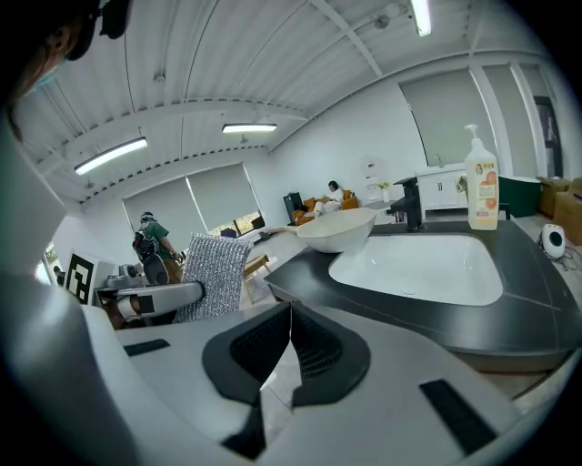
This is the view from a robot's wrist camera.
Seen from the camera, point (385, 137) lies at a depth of 202 cm.
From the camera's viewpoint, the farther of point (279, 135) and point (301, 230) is point (279, 135).
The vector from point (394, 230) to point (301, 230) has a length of 37 cm.
